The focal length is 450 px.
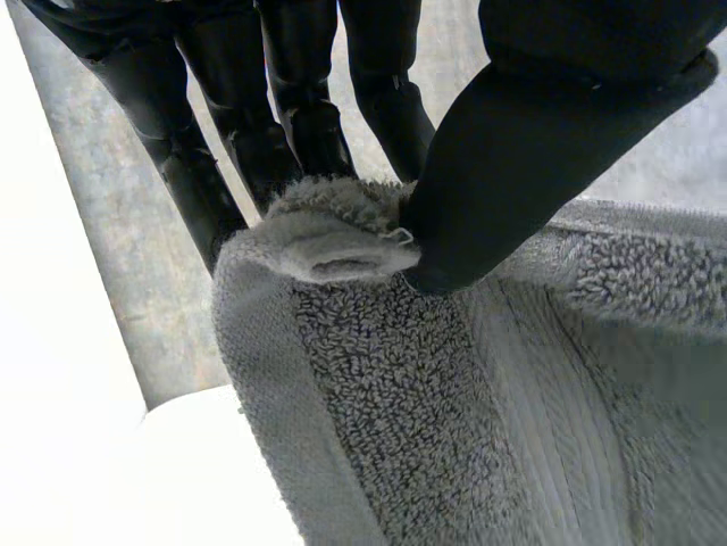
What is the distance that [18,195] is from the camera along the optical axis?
504 millimetres

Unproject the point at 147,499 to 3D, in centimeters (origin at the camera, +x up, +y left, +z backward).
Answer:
(-23.1, 22.6, -45.9)

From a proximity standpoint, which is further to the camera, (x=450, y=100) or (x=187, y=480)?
(x=450, y=100)

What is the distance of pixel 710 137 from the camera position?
0.68m

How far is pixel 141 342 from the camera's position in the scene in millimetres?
670

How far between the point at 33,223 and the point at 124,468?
308 millimetres

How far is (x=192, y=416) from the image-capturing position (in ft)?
2.02

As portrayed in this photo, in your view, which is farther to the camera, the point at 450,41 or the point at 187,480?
the point at 450,41

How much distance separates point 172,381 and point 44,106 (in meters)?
0.42

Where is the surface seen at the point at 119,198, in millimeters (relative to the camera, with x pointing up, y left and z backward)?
(111, 346, -626)

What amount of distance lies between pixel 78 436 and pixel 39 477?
2.87 inches

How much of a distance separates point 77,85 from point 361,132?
1.264ft

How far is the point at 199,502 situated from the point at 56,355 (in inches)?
9.58

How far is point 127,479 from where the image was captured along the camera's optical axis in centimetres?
50.4

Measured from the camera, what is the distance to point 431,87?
628mm

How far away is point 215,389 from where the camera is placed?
0.69 m

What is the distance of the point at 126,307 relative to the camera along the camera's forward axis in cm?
65.7

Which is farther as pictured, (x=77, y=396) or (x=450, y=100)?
(x=450, y=100)

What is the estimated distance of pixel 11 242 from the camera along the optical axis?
1.574 feet

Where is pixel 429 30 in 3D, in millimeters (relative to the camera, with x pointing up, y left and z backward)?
(340, -90, -611)

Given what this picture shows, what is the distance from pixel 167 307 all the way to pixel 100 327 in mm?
91
